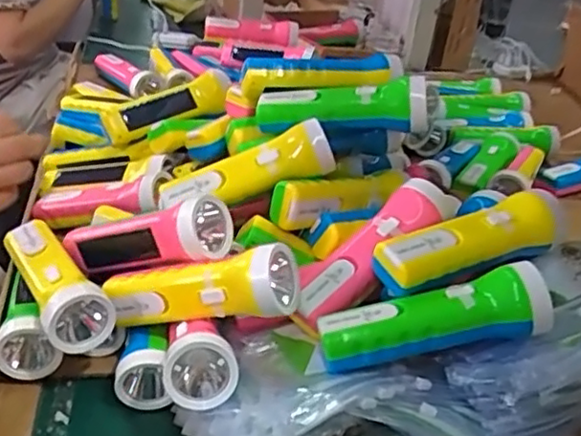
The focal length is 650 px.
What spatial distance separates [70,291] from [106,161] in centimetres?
28.7

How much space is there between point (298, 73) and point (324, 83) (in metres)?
0.030

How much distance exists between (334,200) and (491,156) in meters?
0.425

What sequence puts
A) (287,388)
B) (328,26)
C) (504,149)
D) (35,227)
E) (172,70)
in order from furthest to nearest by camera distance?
(328,26) → (172,70) → (504,149) → (35,227) → (287,388)

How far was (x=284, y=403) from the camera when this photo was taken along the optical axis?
1.484ft

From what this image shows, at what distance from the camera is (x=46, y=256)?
55.6cm

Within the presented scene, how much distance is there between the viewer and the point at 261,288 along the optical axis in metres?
0.479

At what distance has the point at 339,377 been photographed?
1.531 ft

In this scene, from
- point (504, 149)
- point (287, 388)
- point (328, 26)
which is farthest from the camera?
point (328, 26)

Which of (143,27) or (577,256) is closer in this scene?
(577,256)

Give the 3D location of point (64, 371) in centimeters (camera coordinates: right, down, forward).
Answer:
(-19.5, 13.3, 56.0)

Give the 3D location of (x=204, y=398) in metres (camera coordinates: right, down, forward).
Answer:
(-0.062, 0.130, 0.471)

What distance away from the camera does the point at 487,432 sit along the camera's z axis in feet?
1.559

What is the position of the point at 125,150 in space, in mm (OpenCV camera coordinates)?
(-193, -79, 756)

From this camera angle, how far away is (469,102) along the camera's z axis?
1.096m

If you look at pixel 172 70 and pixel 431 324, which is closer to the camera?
pixel 431 324

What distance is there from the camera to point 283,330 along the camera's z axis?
1.776ft

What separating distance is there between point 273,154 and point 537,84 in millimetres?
915

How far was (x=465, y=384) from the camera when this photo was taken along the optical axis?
483mm

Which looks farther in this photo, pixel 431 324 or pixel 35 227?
pixel 35 227

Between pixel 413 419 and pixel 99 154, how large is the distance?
1.605 ft

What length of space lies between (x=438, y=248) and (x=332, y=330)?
10.5 centimetres

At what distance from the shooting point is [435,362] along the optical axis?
1.688 ft
